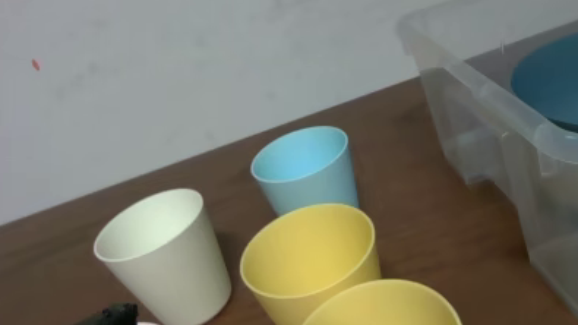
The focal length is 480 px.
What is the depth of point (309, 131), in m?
0.376
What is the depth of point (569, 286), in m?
0.282
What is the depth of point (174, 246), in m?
0.312
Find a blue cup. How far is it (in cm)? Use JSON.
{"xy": [303, 154], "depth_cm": 38.0}
